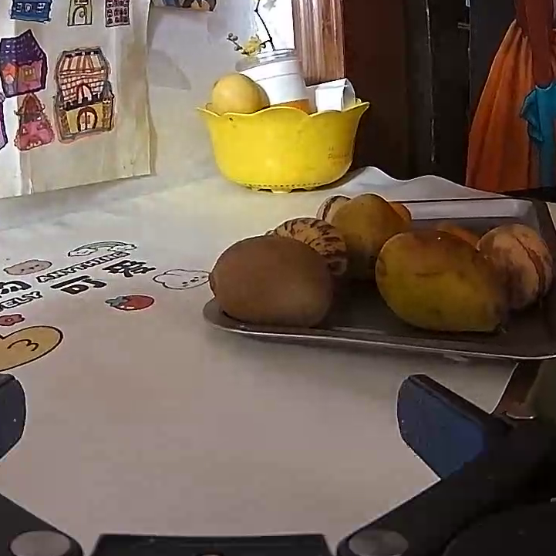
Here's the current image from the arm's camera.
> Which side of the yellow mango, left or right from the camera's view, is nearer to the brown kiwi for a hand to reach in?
left
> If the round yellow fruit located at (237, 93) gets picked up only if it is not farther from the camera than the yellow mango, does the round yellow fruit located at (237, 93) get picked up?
no
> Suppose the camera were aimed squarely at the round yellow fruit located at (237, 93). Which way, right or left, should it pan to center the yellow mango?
right
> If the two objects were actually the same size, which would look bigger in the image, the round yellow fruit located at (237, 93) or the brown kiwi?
the brown kiwi
